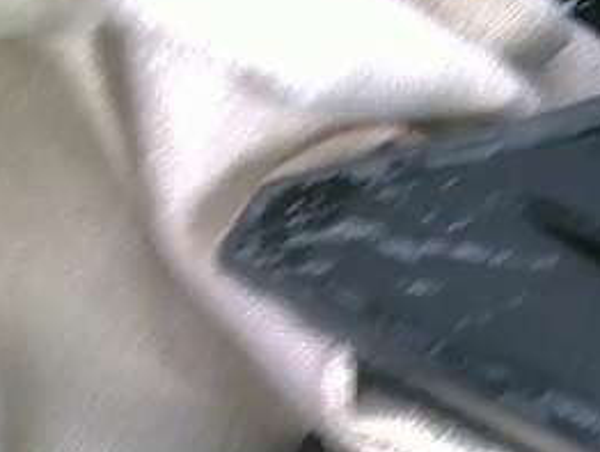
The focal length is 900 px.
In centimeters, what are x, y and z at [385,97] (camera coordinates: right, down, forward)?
(1.1, -1.7, 12.0)

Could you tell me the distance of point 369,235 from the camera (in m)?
0.108

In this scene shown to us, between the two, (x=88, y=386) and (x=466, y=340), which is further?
(x=88, y=386)

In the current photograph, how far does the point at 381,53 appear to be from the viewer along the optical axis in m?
0.119

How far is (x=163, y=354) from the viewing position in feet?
0.433

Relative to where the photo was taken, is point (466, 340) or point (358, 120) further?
point (358, 120)

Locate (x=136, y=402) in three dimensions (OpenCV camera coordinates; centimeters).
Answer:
(-2.4, 2.6, 13.2)

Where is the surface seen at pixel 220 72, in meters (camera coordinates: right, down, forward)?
(-0.010, -0.019, 0.116)

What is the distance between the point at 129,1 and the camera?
0.362 ft

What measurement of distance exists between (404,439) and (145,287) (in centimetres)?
4.5

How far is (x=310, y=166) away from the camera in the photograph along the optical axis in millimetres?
118

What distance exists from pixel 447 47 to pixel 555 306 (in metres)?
0.042

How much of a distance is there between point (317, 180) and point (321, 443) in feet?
0.139

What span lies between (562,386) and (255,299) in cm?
4.4

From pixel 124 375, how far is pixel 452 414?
0.168ft

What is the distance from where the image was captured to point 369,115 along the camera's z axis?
0.121 metres

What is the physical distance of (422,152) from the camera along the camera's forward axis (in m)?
0.110

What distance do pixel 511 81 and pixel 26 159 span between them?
6.7 cm

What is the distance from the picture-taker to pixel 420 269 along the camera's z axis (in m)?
0.105

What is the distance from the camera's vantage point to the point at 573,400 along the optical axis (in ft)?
0.311
